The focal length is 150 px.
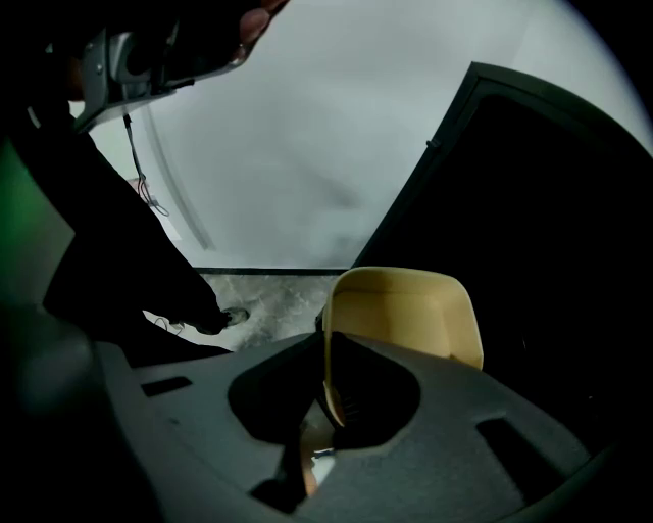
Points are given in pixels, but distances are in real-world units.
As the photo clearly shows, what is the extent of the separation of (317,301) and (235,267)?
0.57m

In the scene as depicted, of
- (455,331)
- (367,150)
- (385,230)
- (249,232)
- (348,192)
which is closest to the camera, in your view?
(455,331)

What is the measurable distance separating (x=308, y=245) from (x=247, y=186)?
0.41 m

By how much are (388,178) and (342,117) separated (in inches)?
10.23

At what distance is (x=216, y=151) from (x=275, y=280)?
81.1cm

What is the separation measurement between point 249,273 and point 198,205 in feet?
1.88

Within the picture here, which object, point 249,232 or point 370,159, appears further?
point 249,232

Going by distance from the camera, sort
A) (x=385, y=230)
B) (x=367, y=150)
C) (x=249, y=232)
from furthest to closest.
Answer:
(x=249, y=232) → (x=367, y=150) → (x=385, y=230)

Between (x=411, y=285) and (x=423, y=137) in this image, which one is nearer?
(x=411, y=285)

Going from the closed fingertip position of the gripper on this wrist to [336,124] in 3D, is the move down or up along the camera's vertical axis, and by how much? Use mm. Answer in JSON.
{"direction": "up", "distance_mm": 422}

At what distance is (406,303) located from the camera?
0.474 ft

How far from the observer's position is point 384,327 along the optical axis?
0.451ft

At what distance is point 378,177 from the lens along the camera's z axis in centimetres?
49.1

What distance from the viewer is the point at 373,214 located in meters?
0.64

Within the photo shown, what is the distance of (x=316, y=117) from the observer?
1.056ft

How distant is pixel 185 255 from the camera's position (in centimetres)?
72.2

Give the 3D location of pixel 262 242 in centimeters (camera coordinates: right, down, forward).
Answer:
(-32.0, -8.4, 72.8)

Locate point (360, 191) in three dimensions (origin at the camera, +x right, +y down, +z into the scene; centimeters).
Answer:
(12.4, -25.2, 53.8)

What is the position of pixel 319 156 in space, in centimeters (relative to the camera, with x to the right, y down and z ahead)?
(-2.3, -31.2, 41.8)

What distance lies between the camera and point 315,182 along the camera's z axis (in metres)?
0.49

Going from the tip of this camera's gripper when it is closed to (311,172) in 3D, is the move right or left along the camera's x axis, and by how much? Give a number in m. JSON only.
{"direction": "left", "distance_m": 0.044}

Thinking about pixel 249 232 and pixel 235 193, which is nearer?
pixel 235 193

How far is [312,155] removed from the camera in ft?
1.36

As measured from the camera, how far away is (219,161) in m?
0.37

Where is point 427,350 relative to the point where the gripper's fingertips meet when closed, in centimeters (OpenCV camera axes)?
(11.1, 4.3, 2.4)

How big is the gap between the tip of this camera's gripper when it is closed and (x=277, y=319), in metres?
0.88

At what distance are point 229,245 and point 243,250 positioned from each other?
0.259ft
